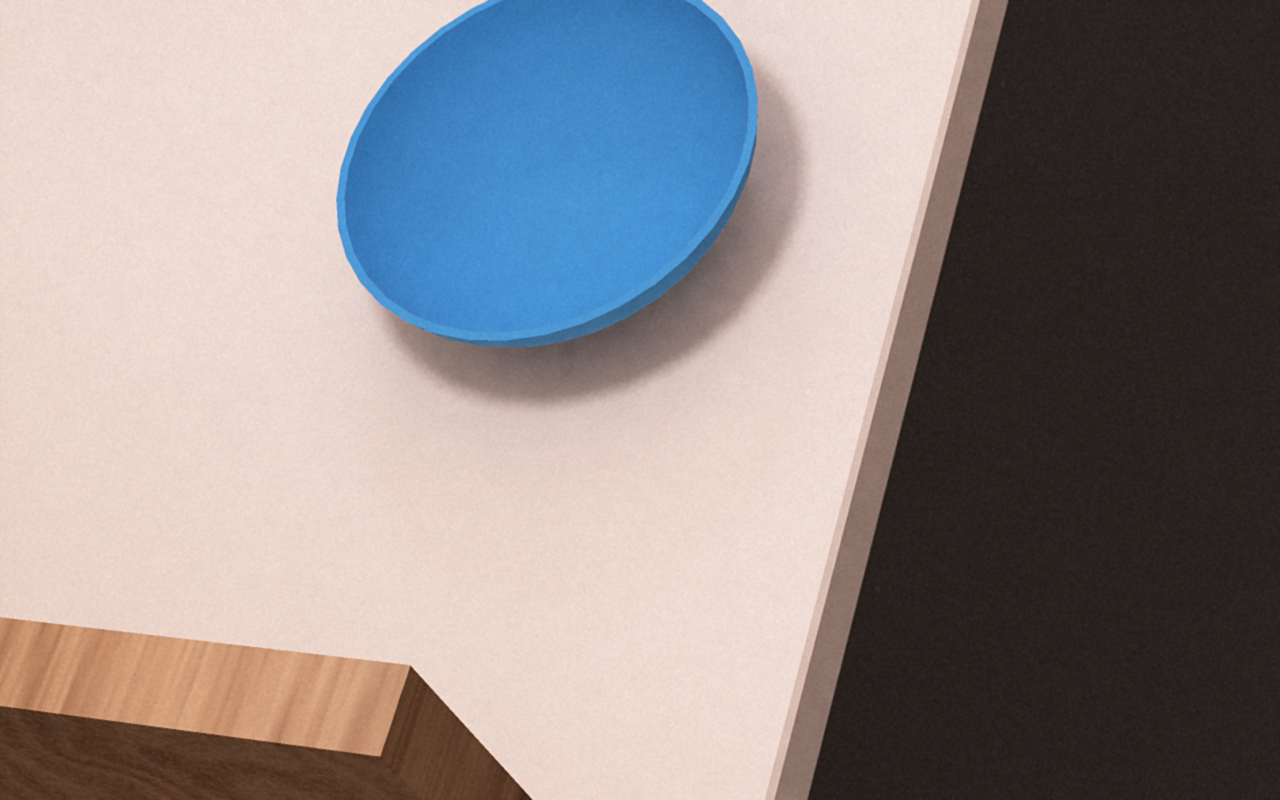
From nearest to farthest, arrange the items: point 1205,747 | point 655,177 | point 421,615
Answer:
point 421,615, point 655,177, point 1205,747

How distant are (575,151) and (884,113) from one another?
0.105 meters

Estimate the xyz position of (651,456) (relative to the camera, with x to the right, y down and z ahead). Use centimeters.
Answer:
(0.4, 1.7, 83.3)

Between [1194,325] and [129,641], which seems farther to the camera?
[1194,325]

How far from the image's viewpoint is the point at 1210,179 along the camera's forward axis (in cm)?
155.5

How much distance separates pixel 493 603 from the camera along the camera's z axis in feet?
2.703

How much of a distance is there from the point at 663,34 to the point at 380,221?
4.40 inches

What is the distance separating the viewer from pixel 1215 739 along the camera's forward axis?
4.519ft

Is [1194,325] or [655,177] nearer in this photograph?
[655,177]

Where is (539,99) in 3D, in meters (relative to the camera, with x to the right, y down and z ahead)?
(-0.034, -0.101, 0.913)

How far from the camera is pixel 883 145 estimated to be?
0.866m

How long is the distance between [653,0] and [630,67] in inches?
1.02

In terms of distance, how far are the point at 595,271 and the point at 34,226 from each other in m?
0.229

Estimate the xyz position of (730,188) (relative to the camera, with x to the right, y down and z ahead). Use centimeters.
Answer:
(2.8, -6.5, 82.9)

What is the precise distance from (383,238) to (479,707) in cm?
16.9

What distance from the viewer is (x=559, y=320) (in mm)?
861

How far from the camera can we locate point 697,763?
2.533 feet

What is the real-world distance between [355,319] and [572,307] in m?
0.081

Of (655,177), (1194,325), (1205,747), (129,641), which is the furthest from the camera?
(1194,325)

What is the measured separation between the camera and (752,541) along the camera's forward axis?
0.804 m

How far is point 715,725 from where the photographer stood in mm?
776

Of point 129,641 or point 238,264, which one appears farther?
point 238,264

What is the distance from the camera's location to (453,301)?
0.875 metres
